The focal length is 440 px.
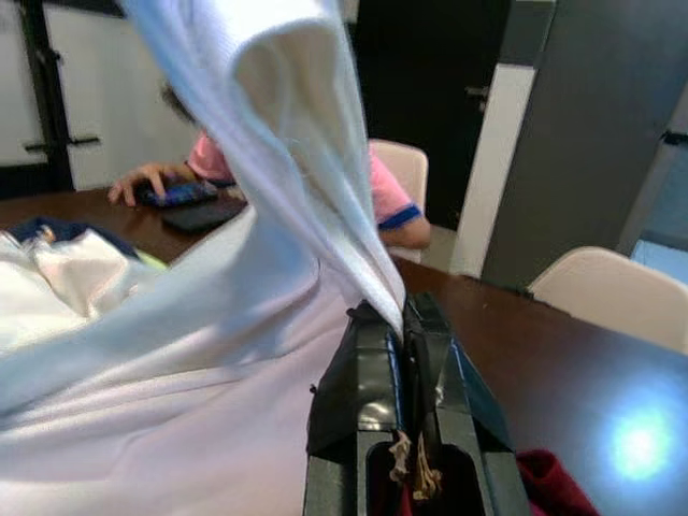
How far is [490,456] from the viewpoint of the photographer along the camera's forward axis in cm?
6.5

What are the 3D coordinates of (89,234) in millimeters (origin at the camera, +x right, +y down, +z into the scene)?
(-220, -15, 367)

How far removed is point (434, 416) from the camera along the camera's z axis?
6.7cm

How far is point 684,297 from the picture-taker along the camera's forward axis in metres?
0.619

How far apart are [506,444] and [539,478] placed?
0.252 m

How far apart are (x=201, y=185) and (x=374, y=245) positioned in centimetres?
85.1

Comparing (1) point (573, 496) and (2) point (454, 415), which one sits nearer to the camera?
(2) point (454, 415)

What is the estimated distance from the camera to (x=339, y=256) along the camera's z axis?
8.6 centimetres

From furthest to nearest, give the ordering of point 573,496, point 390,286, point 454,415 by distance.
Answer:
1. point 573,496
2. point 390,286
3. point 454,415

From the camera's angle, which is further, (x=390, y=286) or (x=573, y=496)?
(x=573, y=496)

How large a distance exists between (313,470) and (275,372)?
57mm

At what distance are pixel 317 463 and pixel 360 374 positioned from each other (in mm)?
15

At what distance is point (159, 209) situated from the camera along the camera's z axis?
2.524 feet

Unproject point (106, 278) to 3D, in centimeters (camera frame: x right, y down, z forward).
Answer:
(-18.4, 2.1, 33.0)

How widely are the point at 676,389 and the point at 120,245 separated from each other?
22.25 inches

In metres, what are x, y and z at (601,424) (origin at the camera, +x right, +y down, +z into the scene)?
(0.230, 0.155, 0.387)

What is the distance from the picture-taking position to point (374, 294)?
87mm

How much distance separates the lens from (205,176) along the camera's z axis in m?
0.983

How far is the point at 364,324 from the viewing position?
0.083m

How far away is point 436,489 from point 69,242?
38.6 cm

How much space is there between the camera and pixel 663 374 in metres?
0.469

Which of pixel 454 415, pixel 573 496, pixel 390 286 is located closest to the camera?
pixel 454 415
